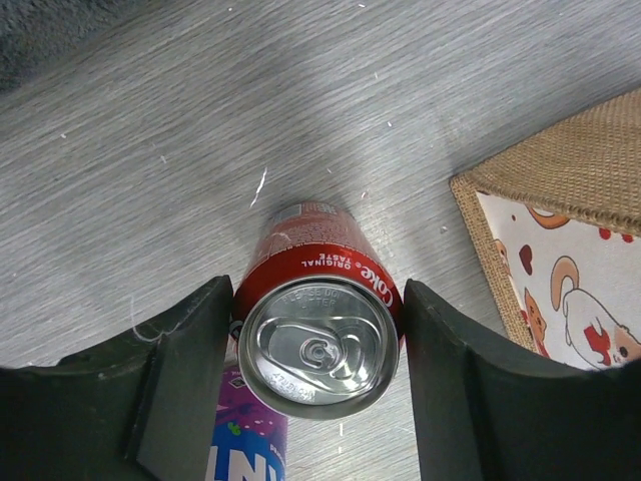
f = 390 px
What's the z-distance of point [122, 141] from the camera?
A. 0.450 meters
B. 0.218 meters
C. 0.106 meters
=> B
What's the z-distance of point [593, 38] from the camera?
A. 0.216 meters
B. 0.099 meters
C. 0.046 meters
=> A
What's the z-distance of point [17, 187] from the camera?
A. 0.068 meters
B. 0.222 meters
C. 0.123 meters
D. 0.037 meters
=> B
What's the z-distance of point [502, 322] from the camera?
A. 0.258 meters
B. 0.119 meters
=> A
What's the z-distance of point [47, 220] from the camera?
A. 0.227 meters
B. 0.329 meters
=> A
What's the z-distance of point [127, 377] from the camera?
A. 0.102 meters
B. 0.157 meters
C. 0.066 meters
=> C
